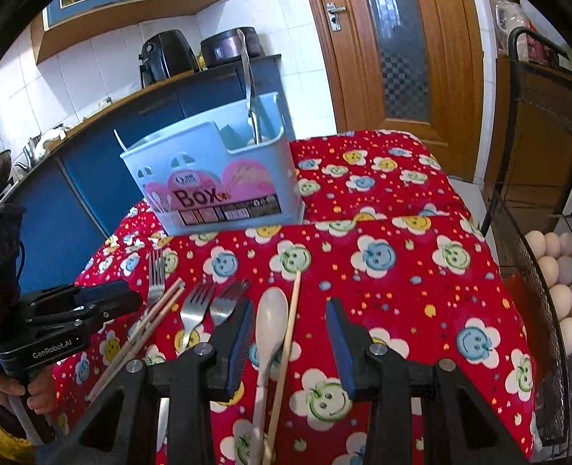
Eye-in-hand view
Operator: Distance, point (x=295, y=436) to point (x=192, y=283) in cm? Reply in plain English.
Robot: From point (x=295, y=436) to point (x=192, y=283) it is 17.5 centimeters.
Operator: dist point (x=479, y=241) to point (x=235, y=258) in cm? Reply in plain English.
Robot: The Euclidean distance from point (x=479, y=241) to point (x=235, y=258) measures 24.9 centimeters.
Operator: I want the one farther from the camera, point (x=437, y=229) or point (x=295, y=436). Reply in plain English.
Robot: In terms of distance to the camera, between point (x=437, y=229) and point (x=295, y=436) the larger belongs to point (x=437, y=229).
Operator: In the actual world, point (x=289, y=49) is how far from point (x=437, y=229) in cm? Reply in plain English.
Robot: The segment joining point (x=289, y=49) and point (x=437, y=229) has a length of 139.7 centimeters.
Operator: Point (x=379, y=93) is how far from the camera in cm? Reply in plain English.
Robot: Along the camera's viewing axis, point (x=379, y=93) is 107.7 centimeters out.
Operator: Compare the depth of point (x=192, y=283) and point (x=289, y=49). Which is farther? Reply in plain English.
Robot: Comparing point (x=192, y=283) with point (x=289, y=49), the object at greater depth is point (x=289, y=49).
